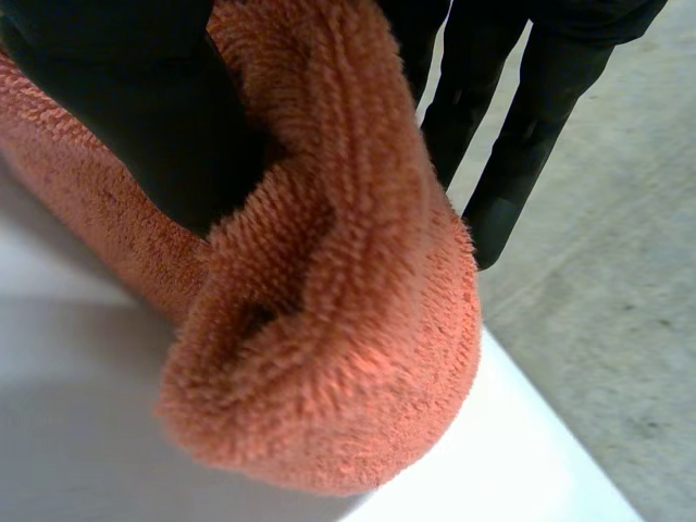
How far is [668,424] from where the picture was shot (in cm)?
47.9

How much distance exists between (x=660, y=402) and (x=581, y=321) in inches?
4.69

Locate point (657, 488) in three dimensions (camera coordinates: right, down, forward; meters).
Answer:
(0.350, 0.259, 0.475)

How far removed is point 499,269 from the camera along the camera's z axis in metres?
0.610

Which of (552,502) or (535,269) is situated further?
(535,269)

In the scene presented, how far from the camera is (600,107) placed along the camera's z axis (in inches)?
22.68

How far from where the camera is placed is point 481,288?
2.025ft

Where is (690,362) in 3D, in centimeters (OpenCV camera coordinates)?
(39.1, 11.9, 48.0)

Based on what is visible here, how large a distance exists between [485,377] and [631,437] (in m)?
0.253

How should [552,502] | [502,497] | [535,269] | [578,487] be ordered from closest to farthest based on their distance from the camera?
[502,497] < [552,502] < [578,487] < [535,269]

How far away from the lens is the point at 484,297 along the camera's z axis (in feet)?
2.012

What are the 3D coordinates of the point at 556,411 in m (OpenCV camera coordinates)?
(0.269, 0.196, 0.540)

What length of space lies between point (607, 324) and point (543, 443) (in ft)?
0.732

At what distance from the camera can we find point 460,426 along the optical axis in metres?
0.262

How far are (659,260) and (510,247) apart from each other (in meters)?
0.174

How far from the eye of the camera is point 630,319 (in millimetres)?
517

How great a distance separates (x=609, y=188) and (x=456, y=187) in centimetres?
20.6

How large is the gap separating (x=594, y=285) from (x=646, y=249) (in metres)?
0.072

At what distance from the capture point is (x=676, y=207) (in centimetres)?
51.2

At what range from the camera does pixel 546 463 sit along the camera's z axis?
0.341m

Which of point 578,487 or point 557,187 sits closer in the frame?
point 578,487

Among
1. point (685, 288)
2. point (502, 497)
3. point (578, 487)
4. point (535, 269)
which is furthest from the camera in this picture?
point (535, 269)

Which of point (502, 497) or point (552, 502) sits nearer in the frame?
point (502, 497)
